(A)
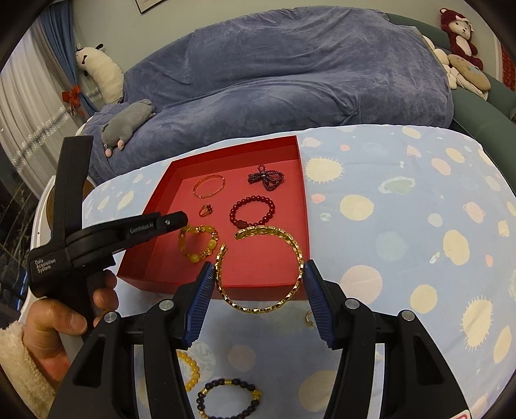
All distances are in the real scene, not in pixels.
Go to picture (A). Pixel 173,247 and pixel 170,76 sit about one hundred forty centimetres from each other.
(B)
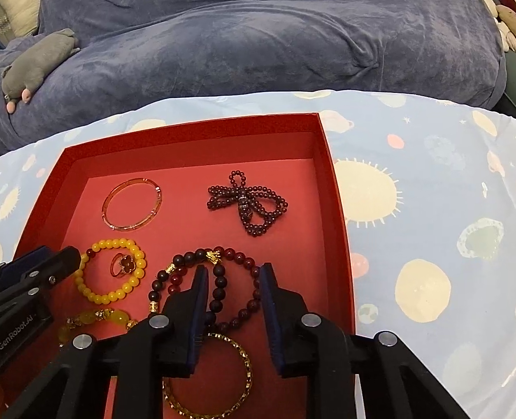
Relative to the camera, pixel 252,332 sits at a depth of fourteen centimetres.
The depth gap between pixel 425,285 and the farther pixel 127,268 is three centimetres.
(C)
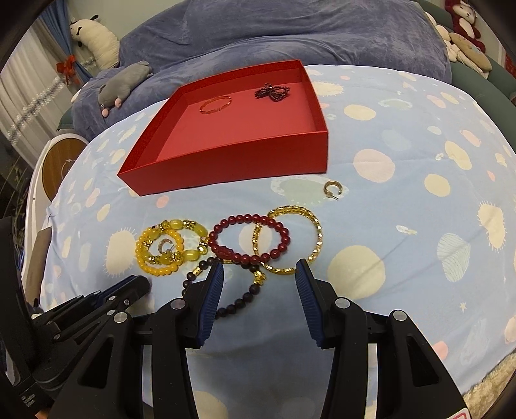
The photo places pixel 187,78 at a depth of seventy-two centimetres.
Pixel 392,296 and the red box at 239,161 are seventeen centimetres apart.
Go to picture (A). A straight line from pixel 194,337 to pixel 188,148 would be ninety-three centimetres long.
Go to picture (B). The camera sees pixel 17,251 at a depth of fourteen centimetres.
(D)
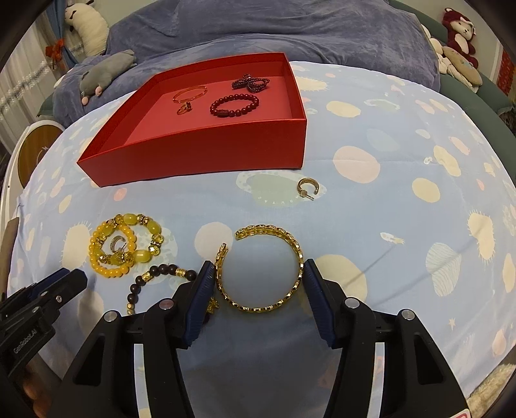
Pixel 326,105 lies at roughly twenty-two centimetres from the camera.
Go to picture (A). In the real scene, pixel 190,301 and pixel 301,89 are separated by eighty-eight centimetres, point to point.
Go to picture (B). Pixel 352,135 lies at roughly twenty-three centimetres from the camera.
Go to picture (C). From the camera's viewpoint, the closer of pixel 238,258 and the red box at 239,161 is pixel 238,258.
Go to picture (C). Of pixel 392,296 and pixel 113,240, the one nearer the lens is pixel 392,296.
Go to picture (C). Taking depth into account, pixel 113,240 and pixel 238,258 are nineteen centimetres apart.
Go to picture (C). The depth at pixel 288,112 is twenty-five centimetres.
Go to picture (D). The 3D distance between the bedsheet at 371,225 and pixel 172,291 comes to fifteen centimetres.
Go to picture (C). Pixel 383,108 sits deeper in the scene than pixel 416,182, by seven centimetres.
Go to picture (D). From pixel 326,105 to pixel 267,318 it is twenty-five centimetres.
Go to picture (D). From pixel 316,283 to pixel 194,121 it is twenty-three centimetres.
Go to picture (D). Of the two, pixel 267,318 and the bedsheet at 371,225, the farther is the bedsheet at 371,225.
